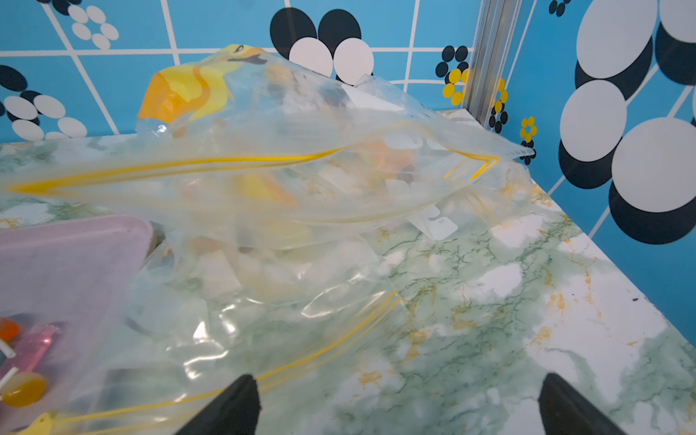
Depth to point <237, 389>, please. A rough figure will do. roughly 9cm
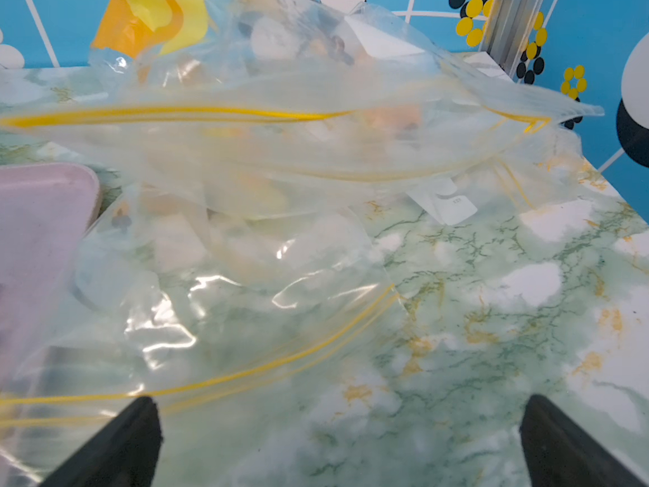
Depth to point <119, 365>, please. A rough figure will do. roughly 18cm
